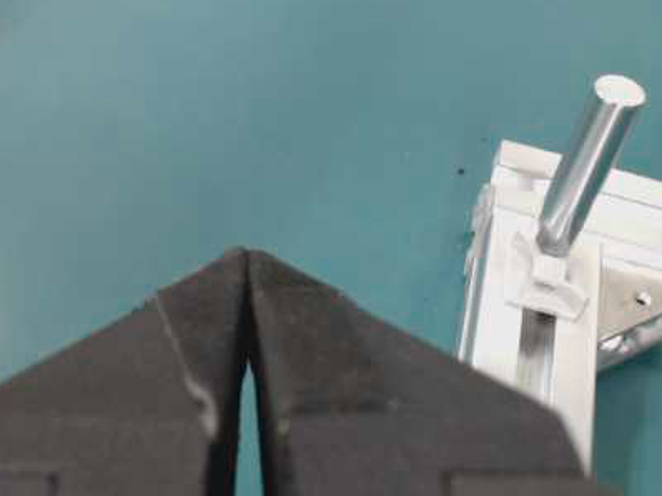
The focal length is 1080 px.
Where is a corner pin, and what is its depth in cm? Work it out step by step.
Pixel: (592, 157)
Opposite edges: (565, 154), (608, 176)
Apparent span = √((608 − 565)² + (176 − 154)²) = 48 px
Physical span ≈ 1.1 cm
Depth = focal length × physical span ÷ apparent span = 1080 × 1.1 ÷ 48 = 24.8 cm
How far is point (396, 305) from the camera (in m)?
0.30
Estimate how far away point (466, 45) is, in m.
0.38
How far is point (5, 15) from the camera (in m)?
0.36
